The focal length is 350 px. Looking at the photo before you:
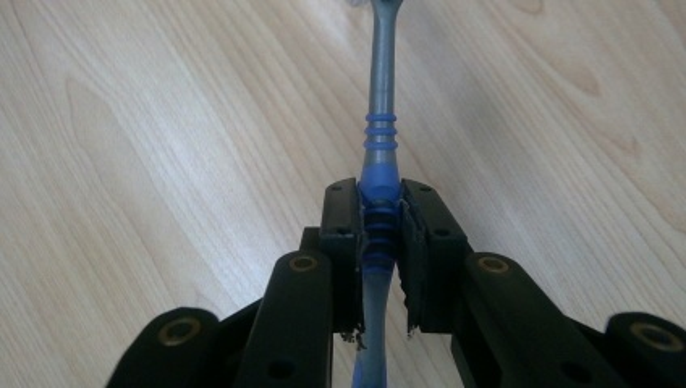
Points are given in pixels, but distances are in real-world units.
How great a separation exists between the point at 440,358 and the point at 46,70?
246 mm

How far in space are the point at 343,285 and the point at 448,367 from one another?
0.125 meters

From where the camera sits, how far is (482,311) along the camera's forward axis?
0.206 feet

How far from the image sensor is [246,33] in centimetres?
17.8

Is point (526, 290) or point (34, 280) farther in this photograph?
point (34, 280)

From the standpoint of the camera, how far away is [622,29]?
17.8 centimetres

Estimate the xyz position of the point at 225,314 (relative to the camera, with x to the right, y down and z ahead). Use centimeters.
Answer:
(-5.7, 6.0, 17.3)

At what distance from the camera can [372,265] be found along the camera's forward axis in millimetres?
99

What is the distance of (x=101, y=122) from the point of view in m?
0.177

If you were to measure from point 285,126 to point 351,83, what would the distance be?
4.0 cm

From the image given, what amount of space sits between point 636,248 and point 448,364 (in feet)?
0.361

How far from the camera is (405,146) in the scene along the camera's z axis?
0.176 m

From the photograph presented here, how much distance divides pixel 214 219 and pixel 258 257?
0.096 ft

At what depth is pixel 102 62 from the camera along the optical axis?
17.8cm

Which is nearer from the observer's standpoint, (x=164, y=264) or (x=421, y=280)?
(x=421, y=280)

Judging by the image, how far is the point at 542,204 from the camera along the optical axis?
0.174 metres

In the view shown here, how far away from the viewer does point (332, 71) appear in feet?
0.582

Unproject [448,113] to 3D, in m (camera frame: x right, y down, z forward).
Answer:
(0.053, -0.040, 0.176)

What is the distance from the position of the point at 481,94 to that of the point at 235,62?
12.5cm

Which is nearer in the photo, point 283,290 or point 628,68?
point 283,290

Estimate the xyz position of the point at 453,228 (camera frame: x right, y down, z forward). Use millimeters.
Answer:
(25, 8, 79)
